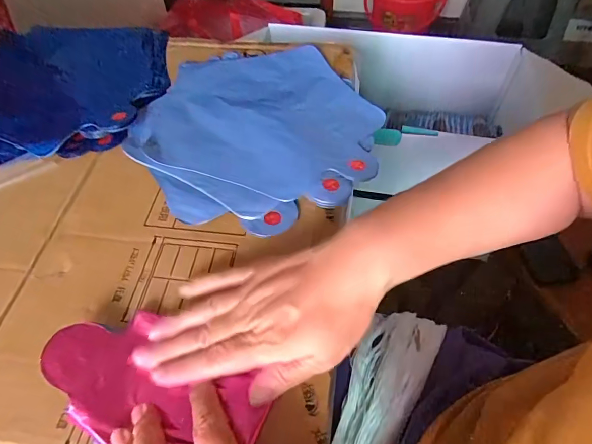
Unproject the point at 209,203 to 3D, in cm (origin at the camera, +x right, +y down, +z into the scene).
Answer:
(-7.7, -1.6, 35.0)

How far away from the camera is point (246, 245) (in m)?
0.330

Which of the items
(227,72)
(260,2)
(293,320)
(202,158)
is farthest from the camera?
(260,2)

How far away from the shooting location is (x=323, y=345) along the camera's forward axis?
24.7 cm

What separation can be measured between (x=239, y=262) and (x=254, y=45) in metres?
0.322

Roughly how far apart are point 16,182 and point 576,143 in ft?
1.551

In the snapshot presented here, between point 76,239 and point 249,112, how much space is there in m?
0.208

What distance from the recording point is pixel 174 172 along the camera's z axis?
37.2cm

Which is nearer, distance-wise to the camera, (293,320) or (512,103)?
(293,320)

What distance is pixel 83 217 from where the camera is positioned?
1.143 ft

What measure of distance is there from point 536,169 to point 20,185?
44.5cm

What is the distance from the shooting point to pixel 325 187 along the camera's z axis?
0.351 metres

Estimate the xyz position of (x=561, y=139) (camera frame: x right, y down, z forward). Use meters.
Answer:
(0.186, -0.058, 0.276)

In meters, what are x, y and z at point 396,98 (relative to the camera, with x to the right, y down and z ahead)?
(0.194, -0.237, 0.754)

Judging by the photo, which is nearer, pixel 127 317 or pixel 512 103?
pixel 127 317

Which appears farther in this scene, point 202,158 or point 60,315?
point 202,158

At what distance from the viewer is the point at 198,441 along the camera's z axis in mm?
218

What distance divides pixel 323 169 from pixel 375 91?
452mm

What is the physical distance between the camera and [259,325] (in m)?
0.252

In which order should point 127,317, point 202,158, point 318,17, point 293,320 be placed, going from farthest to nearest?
point 318,17
point 202,158
point 127,317
point 293,320

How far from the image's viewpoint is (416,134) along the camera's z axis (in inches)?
21.12

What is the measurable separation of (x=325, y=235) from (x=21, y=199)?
28.3 centimetres

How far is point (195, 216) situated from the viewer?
13.59 inches
